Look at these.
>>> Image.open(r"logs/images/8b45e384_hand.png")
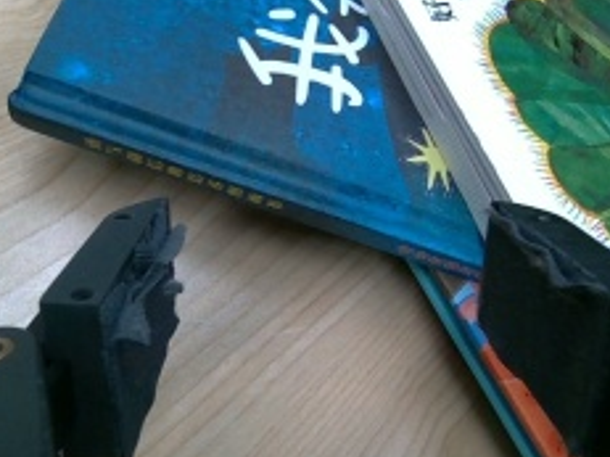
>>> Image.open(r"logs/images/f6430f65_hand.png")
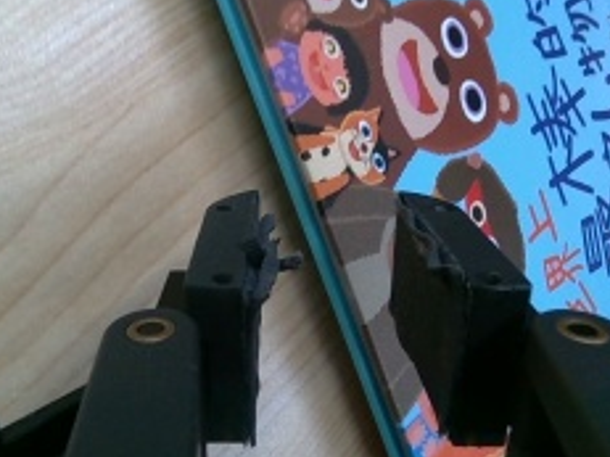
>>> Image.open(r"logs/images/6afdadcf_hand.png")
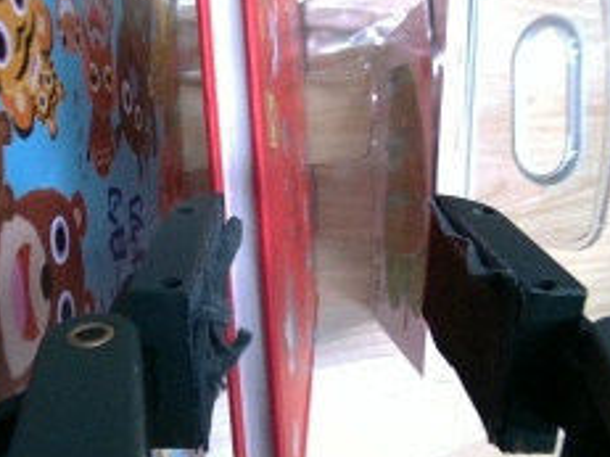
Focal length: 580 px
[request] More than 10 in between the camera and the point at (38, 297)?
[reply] No.
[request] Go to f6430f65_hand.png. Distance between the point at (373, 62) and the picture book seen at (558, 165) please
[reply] 3.2 in.
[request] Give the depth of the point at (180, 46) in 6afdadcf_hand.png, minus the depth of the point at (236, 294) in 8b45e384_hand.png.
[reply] 6.7 in.
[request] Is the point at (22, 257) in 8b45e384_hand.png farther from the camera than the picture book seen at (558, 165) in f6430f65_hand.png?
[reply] No.
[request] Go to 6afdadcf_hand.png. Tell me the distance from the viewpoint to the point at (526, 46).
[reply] 11.7 in.
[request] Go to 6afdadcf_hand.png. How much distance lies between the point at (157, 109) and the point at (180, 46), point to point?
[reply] 3.3 in.
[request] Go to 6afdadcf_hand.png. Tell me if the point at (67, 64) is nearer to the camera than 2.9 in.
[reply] No.
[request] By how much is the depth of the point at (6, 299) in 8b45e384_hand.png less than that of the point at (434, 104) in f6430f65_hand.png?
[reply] 0.9 in.
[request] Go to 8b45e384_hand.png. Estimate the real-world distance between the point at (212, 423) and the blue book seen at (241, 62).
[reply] 3.5 in.
